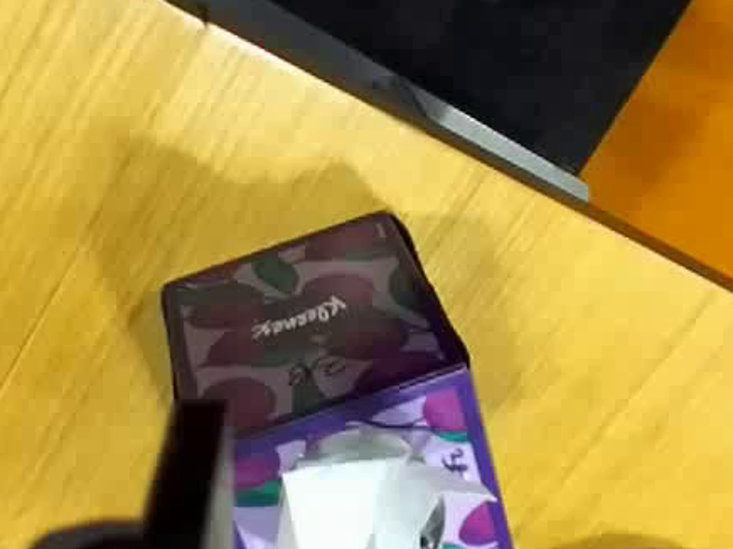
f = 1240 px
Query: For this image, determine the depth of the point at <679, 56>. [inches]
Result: 60.1 inches
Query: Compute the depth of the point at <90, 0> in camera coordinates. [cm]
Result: 49.8 centimeters
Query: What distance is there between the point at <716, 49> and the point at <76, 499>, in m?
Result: 1.139 meters
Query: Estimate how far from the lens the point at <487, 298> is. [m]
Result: 0.623 meters
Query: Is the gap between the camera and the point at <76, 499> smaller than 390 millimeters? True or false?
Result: false
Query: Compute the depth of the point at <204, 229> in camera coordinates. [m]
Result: 0.565 meters
